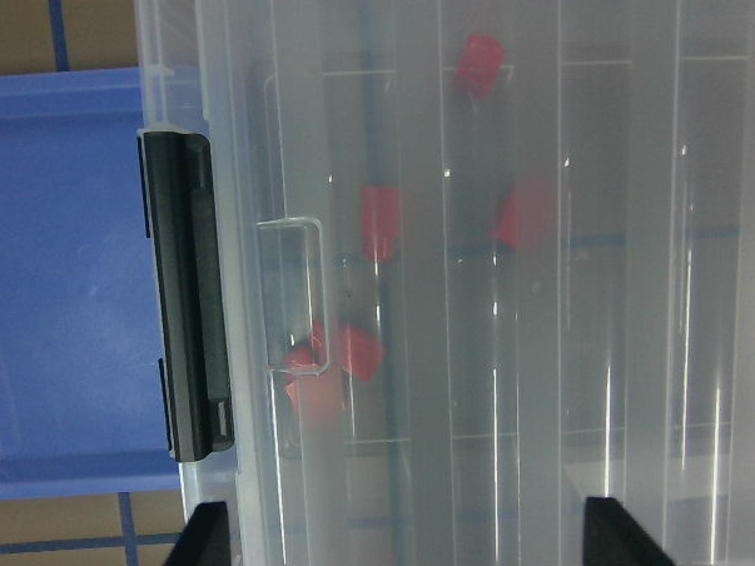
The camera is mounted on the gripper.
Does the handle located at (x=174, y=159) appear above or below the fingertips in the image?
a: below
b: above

b

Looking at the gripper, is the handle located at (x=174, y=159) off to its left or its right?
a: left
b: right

a

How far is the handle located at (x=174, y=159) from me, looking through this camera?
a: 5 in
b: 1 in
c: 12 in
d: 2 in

c

